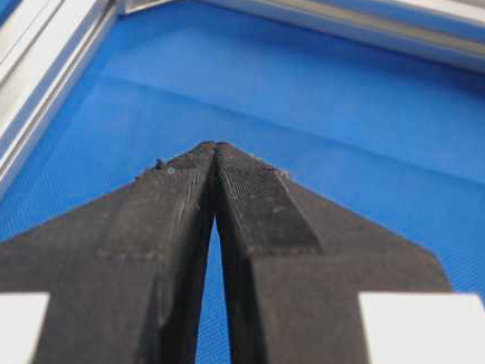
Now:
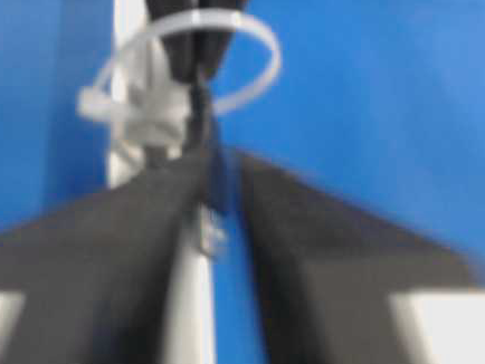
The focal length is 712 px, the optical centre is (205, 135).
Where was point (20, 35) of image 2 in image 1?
out of view
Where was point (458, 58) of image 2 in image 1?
out of view
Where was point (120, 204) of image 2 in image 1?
on the gripper
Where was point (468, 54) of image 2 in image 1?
out of view
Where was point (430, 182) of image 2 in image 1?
out of view
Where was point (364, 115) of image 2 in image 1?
out of view
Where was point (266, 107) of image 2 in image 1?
out of view
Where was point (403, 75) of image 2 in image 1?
out of view
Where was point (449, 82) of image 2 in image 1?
out of view
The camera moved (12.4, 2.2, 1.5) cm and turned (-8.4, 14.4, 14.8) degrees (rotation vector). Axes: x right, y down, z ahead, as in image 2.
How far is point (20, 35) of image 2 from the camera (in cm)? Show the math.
In image 1: out of view, so can't triangulate
Estimated depth ≈ 27.6 cm
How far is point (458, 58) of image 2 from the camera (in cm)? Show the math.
In image 1: out of view, so can't triangulate
Estimated depth ≈ 29.6 cm
